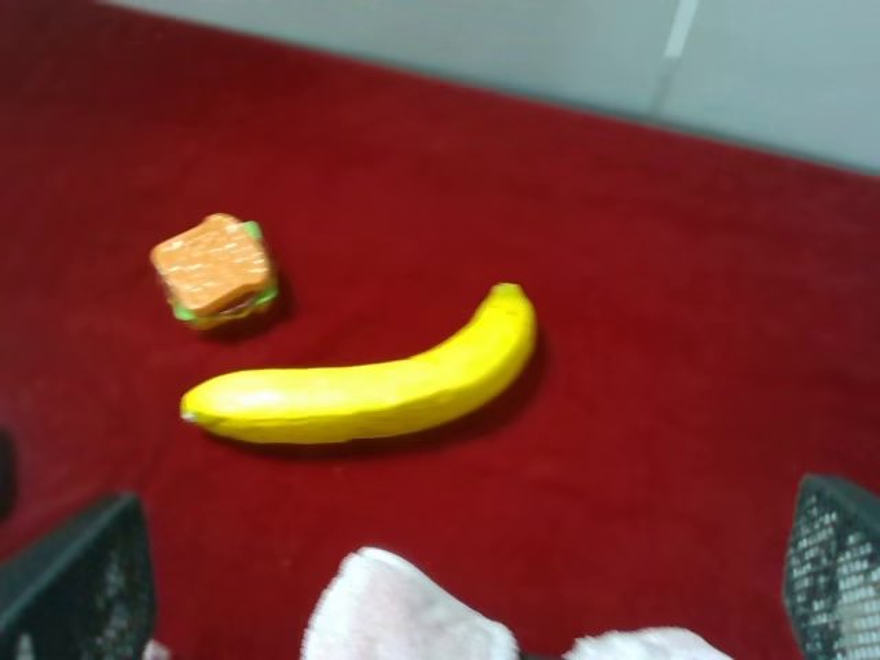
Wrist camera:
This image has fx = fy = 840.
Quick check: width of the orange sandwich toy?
5.7 centimeters
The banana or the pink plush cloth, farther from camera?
the banana
